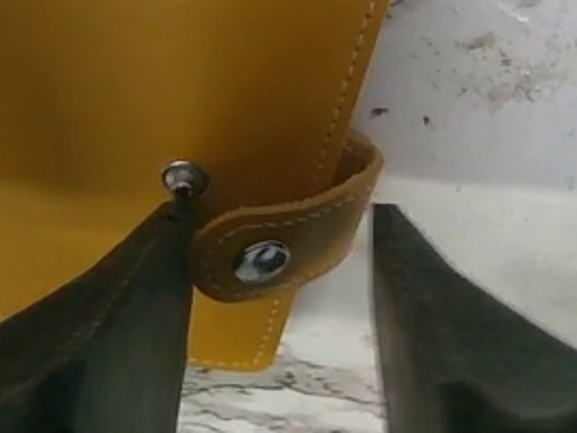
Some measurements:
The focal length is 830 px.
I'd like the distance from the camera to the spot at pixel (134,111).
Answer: 13.6 centimetres.
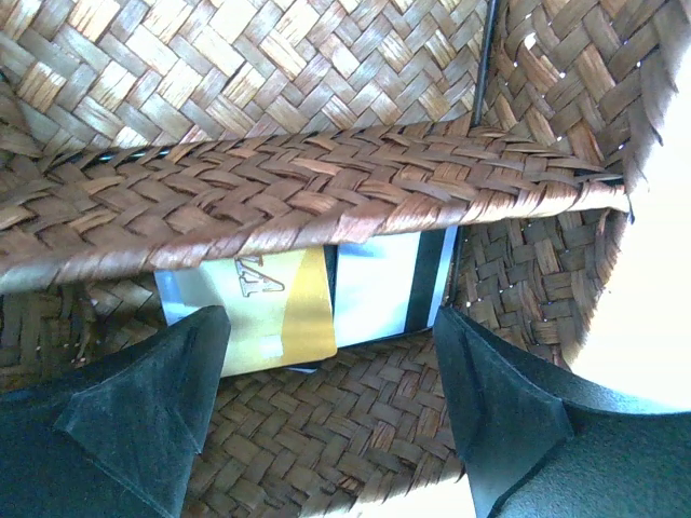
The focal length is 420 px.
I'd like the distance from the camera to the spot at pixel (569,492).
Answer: 6.4 centimetres.
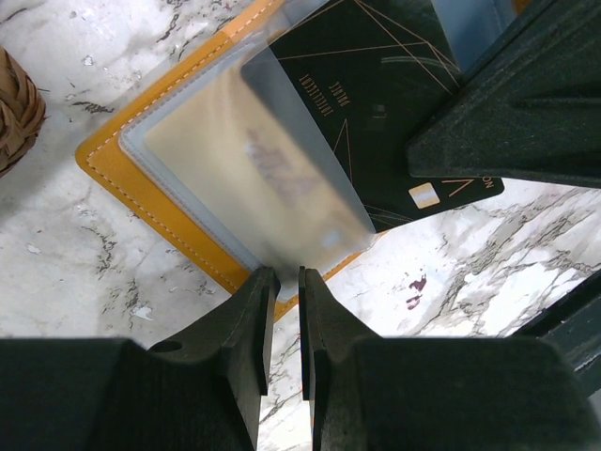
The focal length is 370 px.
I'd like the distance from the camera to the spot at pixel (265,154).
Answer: 12.5 centimetres.
